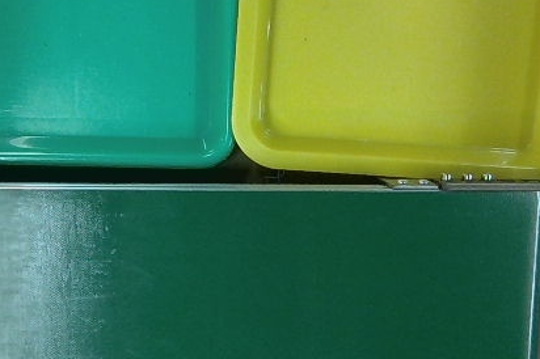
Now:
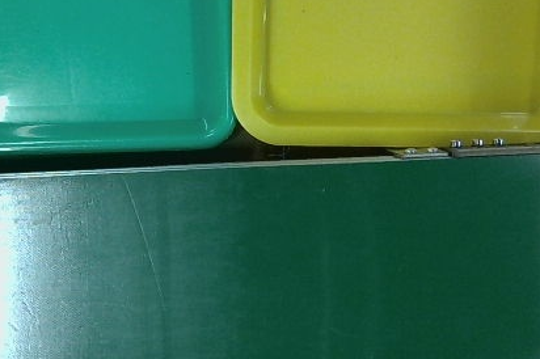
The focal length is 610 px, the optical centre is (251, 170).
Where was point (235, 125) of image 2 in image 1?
[233, 146]
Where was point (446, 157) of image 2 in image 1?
[436, 190]
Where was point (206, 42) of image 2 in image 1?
[209, 64]
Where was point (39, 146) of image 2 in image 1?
[41, 157]
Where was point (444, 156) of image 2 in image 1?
[435, 189]
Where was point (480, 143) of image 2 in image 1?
[469, 177]
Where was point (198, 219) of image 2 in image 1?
[193, 237]
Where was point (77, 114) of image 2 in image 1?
[80, 128]
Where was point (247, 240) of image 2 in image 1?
[239, 260]
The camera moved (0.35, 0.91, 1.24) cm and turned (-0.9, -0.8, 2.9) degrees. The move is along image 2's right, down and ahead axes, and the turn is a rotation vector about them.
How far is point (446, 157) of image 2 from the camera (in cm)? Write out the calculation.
Match in image 1: (436, 190)
Lens distortion: small
Without the rotation = (436, 190) rotated by (0.9, 0.8, -2.9) degrees = (446, 171)
Parallax in y = 171 - 157 = 14 px
Pixels from centre = 171 - 170 = 1 px
Depth = (focal length * move down - pixels from centre * move ahead) / parallax = (610 * 0.91 - 1 * 1.24) / 14 = (555.1 - 1.24) / 14 = 553.86 / 14 = 39.6 cm
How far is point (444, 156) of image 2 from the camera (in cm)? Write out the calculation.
Match in image 1: (435, 189)
Lens distortion: small
Without the rotation = (435, 189) rotated by (0.9, 0.8, -2.9) degrees = (445, 170)
Parallax in y = 170 - 156 = 14 px
Pixels from centre = 170 - 170 = 0 px
Depth = (focal length * move down - pixels from centre * move ahead) / parallax = (610 * 0.91 - 0 * 1.24) / 14 = (555.1 - 0) / 14 = 555.1 / 14 = 39.6 cm
